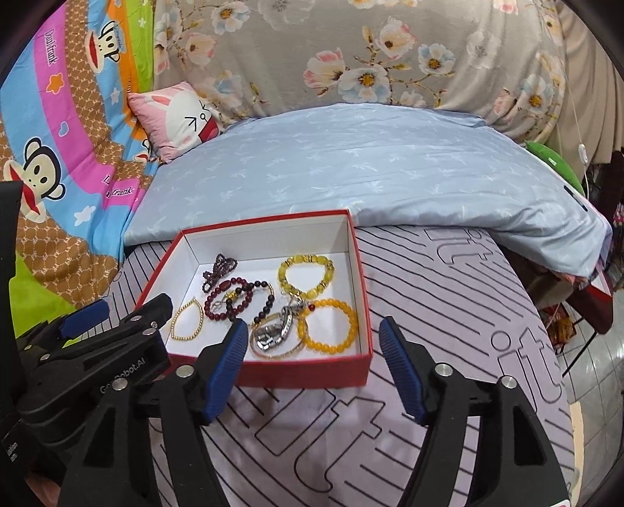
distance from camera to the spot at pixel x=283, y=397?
around 7.5 in
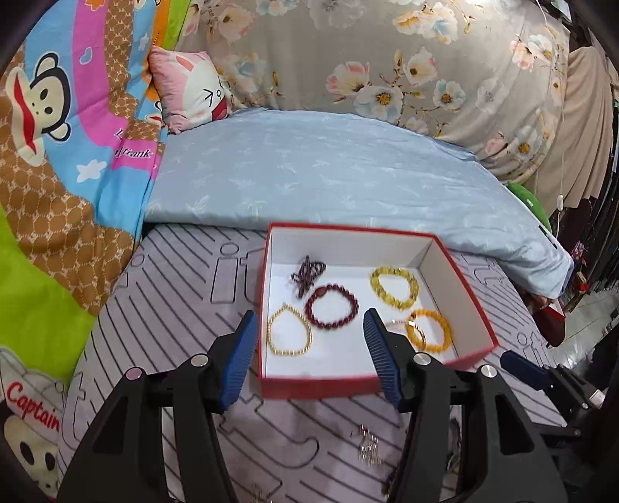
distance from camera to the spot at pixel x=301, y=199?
around 14.9 in
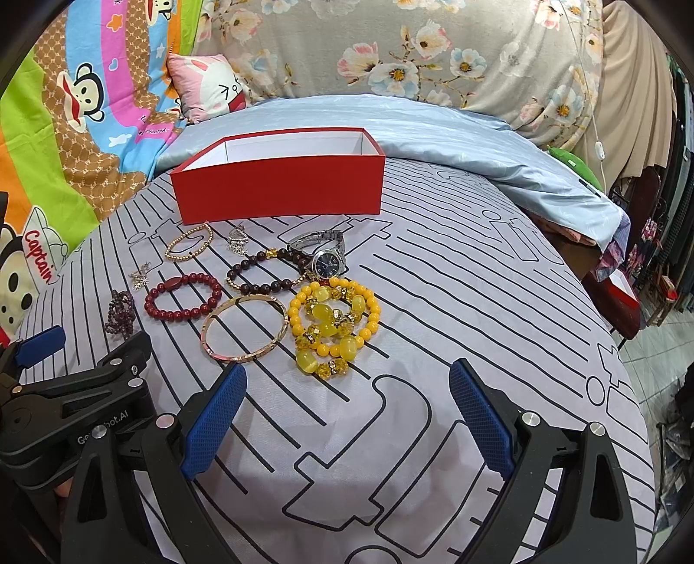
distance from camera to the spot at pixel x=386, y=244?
around 9.5 in
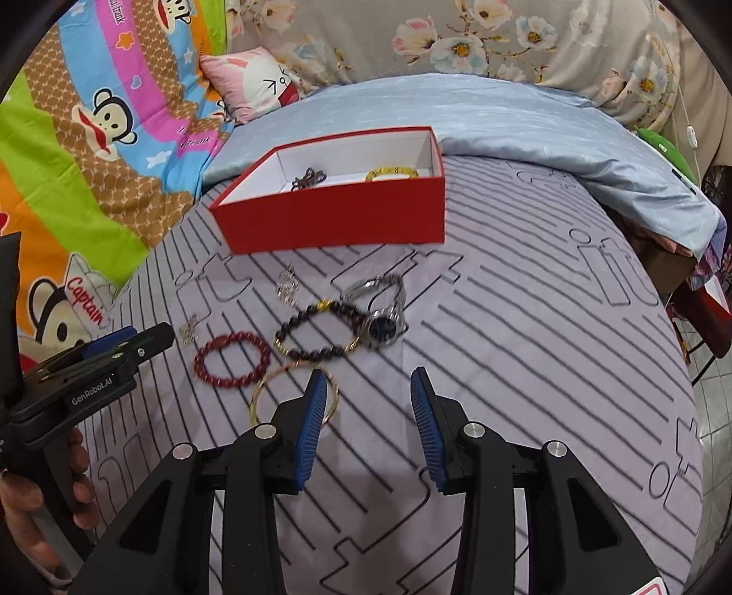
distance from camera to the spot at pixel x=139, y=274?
around 12.5 in
